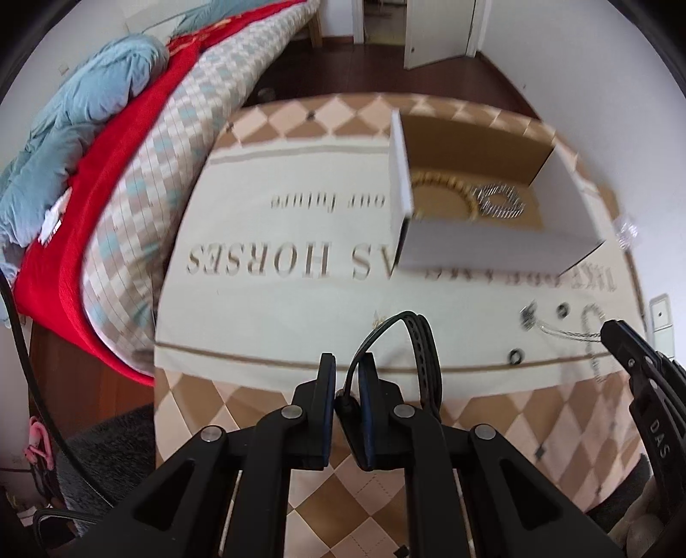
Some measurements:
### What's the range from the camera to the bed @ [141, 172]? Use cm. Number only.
26.8

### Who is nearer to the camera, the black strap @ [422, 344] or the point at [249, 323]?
black strap @ [422, 344]

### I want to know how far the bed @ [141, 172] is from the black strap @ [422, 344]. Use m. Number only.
0.415

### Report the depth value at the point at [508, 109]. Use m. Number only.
0.967

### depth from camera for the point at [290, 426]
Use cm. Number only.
7.3

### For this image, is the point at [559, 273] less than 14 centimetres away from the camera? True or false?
false

